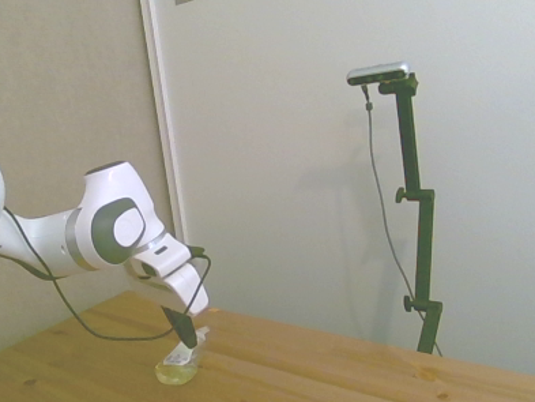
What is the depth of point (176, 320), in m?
0.907
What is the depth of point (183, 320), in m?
0.904
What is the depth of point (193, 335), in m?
0.928
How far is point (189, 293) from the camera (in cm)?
81.1
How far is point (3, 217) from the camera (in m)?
0.724
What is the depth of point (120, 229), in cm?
74.5
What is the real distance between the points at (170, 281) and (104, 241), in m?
0.129
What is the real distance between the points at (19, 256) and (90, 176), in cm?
15.4
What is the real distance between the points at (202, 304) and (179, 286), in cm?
4.9
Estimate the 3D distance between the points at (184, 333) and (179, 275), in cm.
14.8
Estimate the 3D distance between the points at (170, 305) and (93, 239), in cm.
20.4
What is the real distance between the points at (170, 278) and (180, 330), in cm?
14.7
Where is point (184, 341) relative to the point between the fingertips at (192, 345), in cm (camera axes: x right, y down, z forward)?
-1.4, -1.0, -1.2
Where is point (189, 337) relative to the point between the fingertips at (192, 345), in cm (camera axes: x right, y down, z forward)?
-0.4, -1.8, -1.8
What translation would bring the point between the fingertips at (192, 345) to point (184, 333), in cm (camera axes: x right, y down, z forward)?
-1.3, -2.7, -2.9
